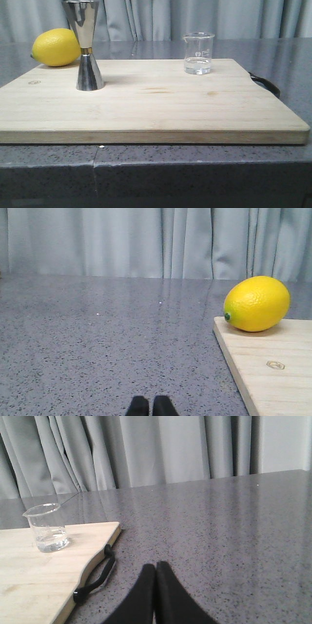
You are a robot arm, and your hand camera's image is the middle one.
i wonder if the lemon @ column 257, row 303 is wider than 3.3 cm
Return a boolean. true
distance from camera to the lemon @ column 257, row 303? 34.4 cm
